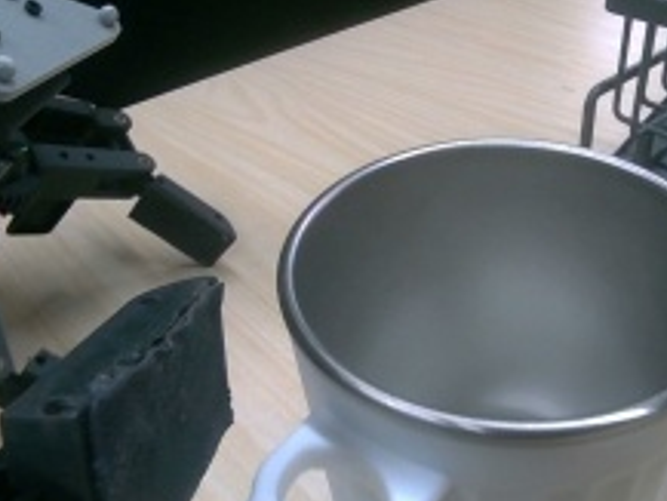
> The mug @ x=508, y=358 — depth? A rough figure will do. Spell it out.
Eighteen centimetres.
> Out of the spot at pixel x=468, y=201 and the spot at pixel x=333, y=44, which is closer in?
The spot at pixel x=468, y=201.
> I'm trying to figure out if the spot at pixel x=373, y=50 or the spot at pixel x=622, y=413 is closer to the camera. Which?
The spot at pixel x=622, y=413.
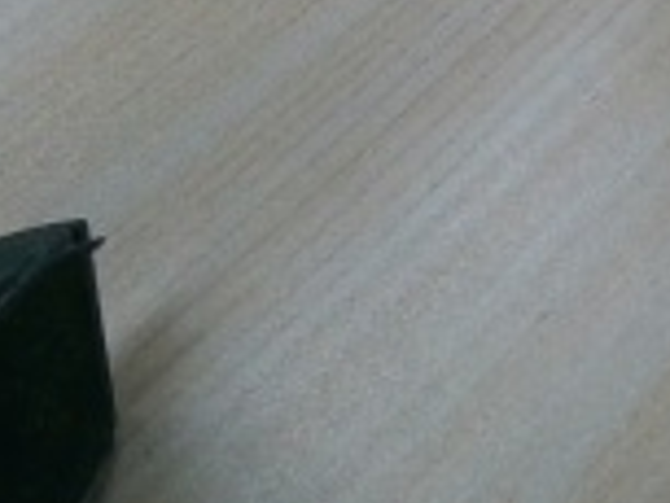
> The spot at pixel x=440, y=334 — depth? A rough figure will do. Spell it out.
Eleven centimetres.
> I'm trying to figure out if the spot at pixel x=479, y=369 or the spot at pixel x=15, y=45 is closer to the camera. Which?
The spot at pixel x=479, y=369.
